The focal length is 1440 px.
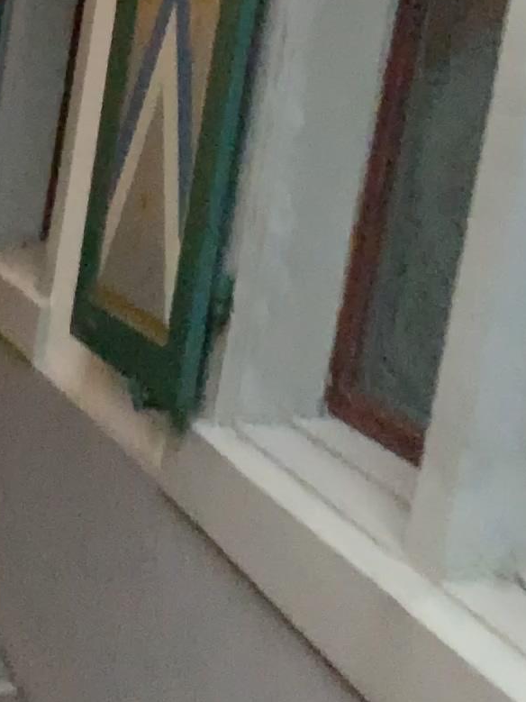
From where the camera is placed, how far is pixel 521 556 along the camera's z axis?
1.86m

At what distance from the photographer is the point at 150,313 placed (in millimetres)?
2857

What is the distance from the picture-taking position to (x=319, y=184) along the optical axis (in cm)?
251

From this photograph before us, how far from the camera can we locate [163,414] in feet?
8.90

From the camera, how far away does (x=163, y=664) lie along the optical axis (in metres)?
2.63

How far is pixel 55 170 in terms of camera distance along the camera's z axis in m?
4.41

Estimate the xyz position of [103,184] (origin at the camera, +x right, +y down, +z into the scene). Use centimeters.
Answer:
(-35, -36, 313)

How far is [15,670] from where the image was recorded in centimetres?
356

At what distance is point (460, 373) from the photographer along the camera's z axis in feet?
5.90

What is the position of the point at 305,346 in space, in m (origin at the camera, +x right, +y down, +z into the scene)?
(0.08, -0.01, 2.56)

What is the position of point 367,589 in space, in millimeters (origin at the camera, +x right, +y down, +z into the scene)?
(135, 310, 1901)

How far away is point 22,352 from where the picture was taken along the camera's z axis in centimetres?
395
